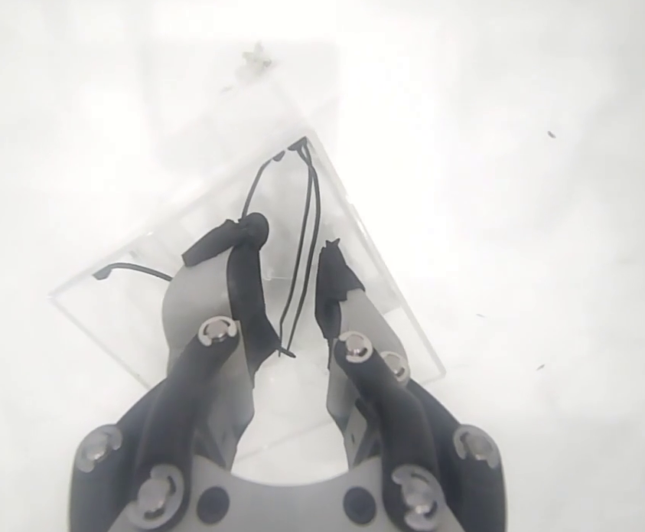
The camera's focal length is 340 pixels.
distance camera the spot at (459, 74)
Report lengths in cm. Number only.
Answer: 12.0
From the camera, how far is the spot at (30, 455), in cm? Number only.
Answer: 18.2
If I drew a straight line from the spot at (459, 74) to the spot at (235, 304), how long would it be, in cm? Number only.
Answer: 10.7
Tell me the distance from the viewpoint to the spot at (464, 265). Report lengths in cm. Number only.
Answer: 15.3
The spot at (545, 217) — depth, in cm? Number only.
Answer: 14.6
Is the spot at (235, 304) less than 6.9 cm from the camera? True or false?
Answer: false
